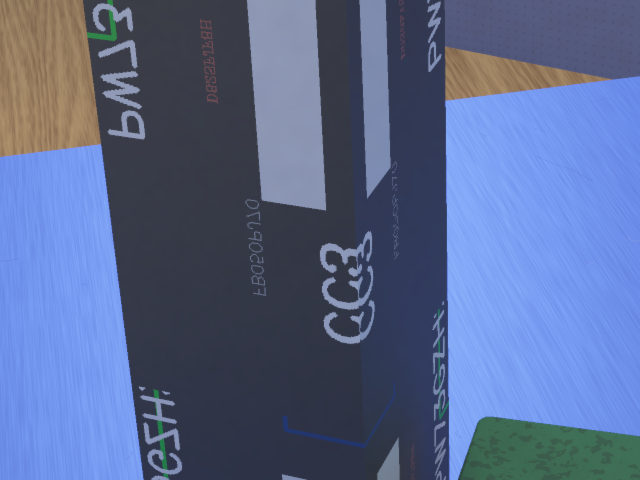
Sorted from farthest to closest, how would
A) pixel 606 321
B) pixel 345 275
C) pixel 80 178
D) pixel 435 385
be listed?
1. pixel 80 178
2. pixel 606 321
3. pixel 435 385
4. pixel 345 275

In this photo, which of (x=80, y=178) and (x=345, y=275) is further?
(x=80, y=178)

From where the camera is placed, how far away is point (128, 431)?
56.4 centimetres

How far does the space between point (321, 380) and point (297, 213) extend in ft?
0.160

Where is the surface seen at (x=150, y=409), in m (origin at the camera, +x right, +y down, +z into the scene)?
(-0.046, 0.046, 0.460)

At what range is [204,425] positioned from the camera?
455 mm

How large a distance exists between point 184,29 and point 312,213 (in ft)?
0.176

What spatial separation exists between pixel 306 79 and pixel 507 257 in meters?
0.274

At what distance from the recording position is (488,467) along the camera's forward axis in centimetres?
47.4

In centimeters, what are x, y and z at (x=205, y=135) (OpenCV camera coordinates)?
(-2.8, -2.5, 40.8)

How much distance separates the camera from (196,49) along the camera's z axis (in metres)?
0.396

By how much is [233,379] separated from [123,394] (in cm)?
14.7

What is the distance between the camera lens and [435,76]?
0.447 m

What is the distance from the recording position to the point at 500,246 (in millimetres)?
656

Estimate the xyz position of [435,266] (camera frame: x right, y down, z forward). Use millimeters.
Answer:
(32, 7, 474)

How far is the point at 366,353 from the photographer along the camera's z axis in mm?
427

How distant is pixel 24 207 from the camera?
0.701 meters

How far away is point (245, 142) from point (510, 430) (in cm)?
13.6

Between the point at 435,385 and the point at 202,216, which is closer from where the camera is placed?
the point at 202,216

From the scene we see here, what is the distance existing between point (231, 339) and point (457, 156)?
30.3 centimetres

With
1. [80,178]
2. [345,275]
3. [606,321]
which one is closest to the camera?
[345,275]

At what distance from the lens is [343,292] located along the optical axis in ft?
1.363
